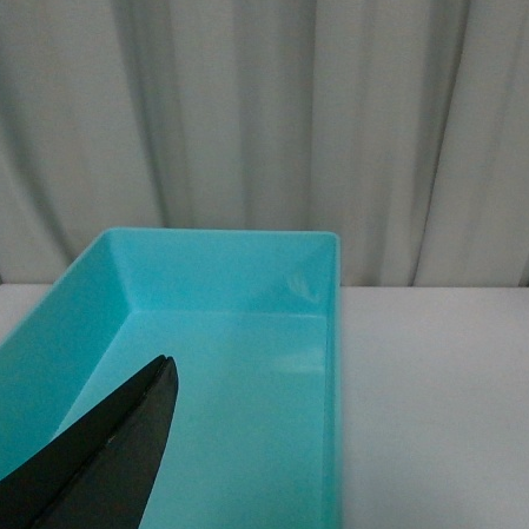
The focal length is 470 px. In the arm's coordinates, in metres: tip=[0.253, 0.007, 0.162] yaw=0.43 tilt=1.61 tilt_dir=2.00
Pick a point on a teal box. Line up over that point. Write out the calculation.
Teal box: at (118, 312)
Going straight down, the gripper lands: below the image
Error right in the image ≈ -0.212 m
Error up in the image ≈ 0.332 m
Image right, in the arm's axes = (cos(yaw), sin(yaw)) = (cos(0.43), sin(0.43)) = (0.909, 0.417)
Image up, in the arm's axes = (-sin(yaw), cos(yaw)) = (-0.417, 0.909)
Move = error right * image right + error up * image up = -0.212 * (0.909, 0.417) + 0.332 * (-0.417, 0.909) = (-0.331, 0.213) m
New position = tip + move = (0.253, 0.007) + (-0.331, 0.213) = (-0.078, 0.220) m
Distance to move = sqrt((-0.331)^2 + 0.213^2) = 0.394 m
Already lined up (within 0.02 m)? 0.394 >= 0.02, so no
